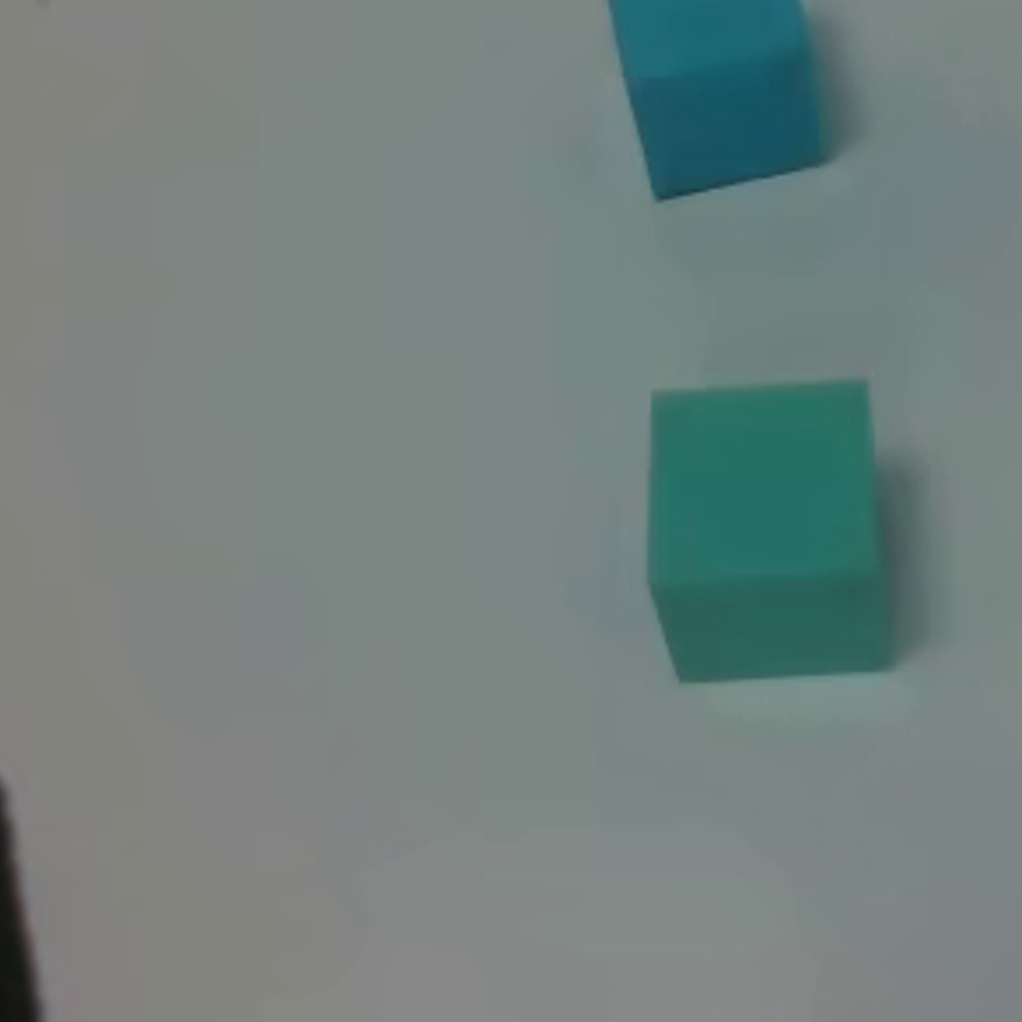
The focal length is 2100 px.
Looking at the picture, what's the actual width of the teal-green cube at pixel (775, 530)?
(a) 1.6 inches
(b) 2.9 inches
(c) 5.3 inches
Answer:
a
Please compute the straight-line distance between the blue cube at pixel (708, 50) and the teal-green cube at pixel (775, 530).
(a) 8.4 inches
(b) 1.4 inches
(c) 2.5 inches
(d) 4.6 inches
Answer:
d
